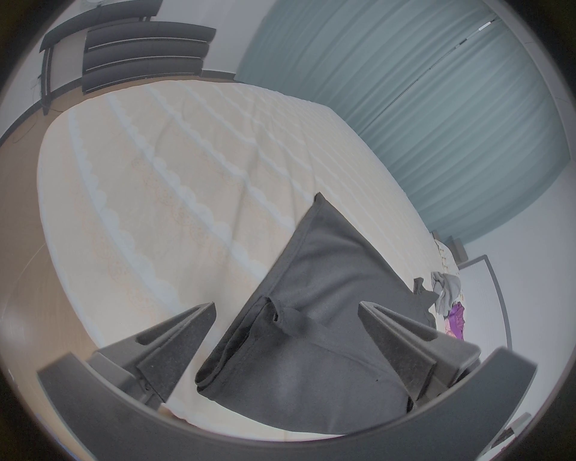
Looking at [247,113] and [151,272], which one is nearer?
[151,272]

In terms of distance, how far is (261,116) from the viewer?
31.4 centimetres

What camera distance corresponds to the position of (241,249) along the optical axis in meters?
0.158

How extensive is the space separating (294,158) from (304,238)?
0.583 feet

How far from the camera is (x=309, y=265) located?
7.52 inches

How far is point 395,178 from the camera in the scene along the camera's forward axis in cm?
127.6

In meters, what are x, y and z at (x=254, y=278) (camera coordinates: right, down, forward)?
(-0.034, 0.048, 0.152)

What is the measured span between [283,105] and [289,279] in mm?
551

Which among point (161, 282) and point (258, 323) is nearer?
point (161, 282)

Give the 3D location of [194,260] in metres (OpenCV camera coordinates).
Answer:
(-0.084, 0.026, 0.127)

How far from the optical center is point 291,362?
0.125 m

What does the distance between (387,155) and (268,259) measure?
1578 millimetres

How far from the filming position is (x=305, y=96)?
125.6cm

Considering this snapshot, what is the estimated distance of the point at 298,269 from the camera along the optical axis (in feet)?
0.593

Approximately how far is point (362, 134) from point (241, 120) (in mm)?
1403

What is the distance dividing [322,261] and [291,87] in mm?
1844

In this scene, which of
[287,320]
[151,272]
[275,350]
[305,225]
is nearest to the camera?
[151,272]

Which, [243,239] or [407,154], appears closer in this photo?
[243,239]

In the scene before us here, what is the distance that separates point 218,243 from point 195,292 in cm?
5.1

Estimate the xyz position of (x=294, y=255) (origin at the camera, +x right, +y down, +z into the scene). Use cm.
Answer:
(0.8, 3.0, 18.7)

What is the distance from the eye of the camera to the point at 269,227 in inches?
7.47

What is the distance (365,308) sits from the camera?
3.32 inches

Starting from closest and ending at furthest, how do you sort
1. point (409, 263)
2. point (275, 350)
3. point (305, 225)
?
1. point (275, 350)
2. point (305, 225)
3. point (409, 263)
